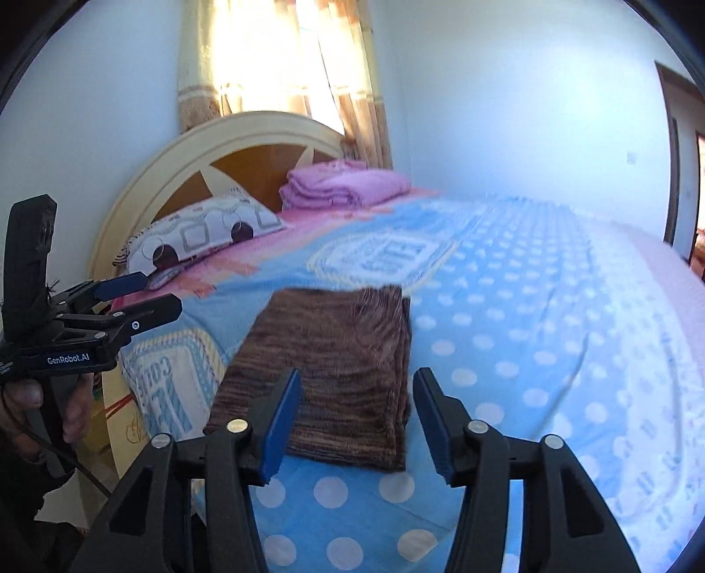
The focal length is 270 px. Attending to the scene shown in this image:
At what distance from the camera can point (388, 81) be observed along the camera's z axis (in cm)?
169.4

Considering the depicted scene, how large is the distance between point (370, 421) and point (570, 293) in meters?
0.423

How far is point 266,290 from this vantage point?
1.628ft

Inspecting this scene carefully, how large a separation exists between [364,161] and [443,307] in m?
1.443

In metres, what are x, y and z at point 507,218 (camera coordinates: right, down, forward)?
(0.533, -0.297, 0.805)

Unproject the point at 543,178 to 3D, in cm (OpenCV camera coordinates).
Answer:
(148.2, -98.4, 158.0)

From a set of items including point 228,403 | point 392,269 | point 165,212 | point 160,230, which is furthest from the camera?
point 165,212

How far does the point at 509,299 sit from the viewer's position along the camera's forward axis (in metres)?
0.396

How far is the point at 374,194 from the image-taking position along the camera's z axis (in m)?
1.110

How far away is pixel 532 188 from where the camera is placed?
5.507 ft

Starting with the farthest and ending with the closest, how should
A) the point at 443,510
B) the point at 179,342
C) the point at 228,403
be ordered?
1. the point at 179,342
2. the point at 228,403
3. the point at 443,510

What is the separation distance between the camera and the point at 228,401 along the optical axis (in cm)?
24.6

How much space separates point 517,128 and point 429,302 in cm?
210.8

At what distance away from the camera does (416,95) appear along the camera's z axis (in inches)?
72.62

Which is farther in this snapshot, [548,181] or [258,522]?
[548,181]

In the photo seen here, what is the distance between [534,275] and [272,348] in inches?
19.31

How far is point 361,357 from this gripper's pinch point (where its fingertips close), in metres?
0.146

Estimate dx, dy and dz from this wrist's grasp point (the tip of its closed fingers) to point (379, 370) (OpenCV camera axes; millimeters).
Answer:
(22, 27, 123)

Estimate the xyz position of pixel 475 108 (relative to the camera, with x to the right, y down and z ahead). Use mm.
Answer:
(987, -1597, 1627)

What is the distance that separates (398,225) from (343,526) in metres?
0.765

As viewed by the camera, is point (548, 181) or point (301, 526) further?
point (548, 181)

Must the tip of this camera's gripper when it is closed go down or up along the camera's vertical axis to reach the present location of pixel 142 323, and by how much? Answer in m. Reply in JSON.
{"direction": "up", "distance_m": 0.025}

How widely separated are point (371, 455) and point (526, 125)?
2.370 meters

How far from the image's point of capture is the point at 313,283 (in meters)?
0.504

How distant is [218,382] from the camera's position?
0.300m

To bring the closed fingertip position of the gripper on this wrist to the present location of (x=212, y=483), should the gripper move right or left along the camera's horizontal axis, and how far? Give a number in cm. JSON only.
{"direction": "left", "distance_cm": 3.6}
